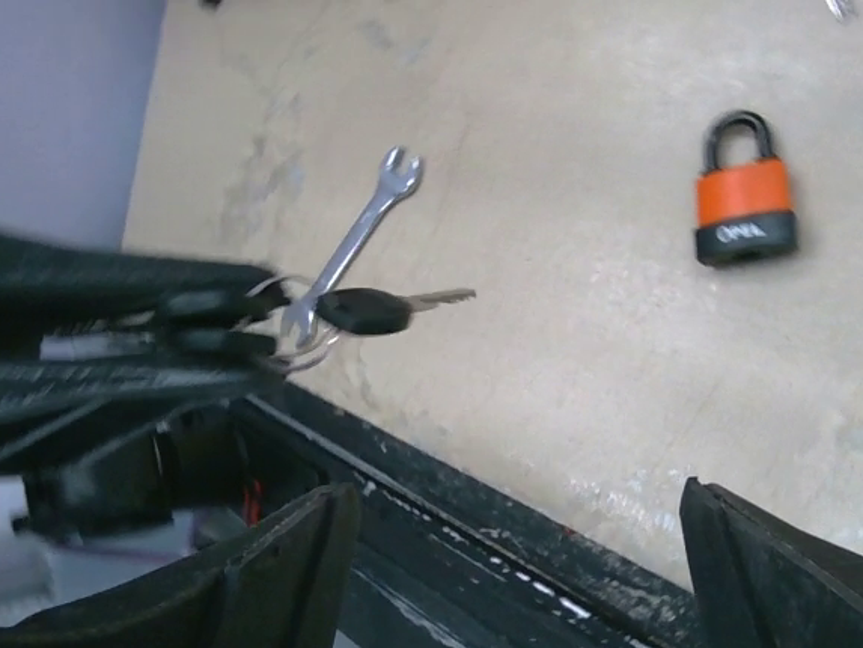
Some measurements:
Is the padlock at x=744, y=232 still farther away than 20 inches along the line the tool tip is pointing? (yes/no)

No

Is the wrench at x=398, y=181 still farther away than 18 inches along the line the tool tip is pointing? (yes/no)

No

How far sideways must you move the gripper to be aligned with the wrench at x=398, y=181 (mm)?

Left by 85 millimetres

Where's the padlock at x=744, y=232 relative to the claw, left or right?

Right

